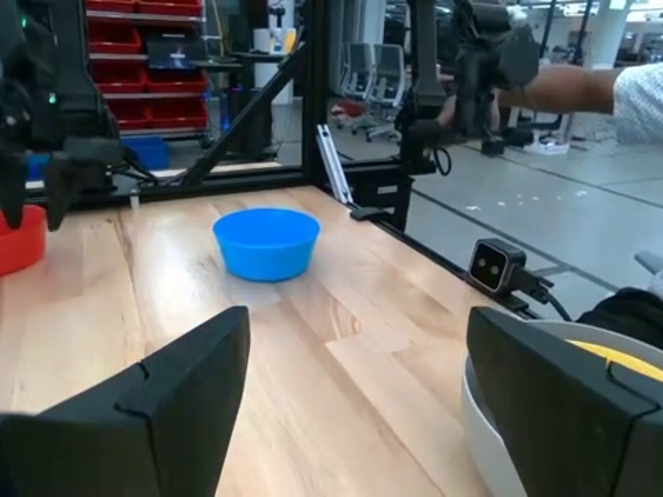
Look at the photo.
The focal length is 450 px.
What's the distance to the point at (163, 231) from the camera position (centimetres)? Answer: 59.5 cm
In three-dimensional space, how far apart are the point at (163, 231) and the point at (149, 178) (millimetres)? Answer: 158 mm
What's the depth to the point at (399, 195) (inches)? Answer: 36.0 in
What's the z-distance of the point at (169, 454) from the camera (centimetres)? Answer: 6.4 cm
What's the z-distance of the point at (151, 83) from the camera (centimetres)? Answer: 379.3 cm
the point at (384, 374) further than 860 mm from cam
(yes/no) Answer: no
